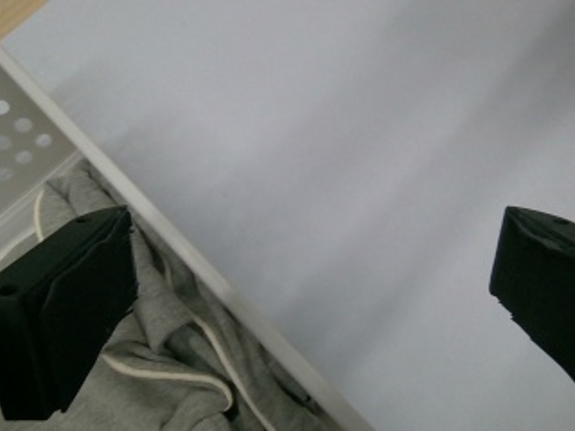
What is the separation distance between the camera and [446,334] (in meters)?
0.190

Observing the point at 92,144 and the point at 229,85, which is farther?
the point at 229,85

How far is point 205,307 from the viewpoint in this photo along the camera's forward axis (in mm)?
172

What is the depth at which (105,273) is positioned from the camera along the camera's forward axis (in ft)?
0.263

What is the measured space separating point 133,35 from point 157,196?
132 mm

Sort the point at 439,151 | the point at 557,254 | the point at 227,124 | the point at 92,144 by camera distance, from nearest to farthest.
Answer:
the point at 557,254 → the point at 92,144 → the point at 439,151 → the point at 227,124

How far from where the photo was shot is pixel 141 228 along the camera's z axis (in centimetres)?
17.7

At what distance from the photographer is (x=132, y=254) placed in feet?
0.303

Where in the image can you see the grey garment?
(173, 358)

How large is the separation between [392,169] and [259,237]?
0.277 feet

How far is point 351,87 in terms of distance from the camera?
9.55 inches

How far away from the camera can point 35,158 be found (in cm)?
23.1

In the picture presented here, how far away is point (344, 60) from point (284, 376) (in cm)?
19.3

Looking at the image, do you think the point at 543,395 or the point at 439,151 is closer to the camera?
the point at 543,395

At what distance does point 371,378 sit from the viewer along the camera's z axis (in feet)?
0.615

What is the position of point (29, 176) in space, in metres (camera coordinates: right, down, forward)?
(-0.158, -0.024, 0.236)

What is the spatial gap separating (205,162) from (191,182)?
1.5 cm

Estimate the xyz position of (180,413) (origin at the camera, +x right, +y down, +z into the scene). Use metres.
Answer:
(-0.043, 0.080, 0.155)
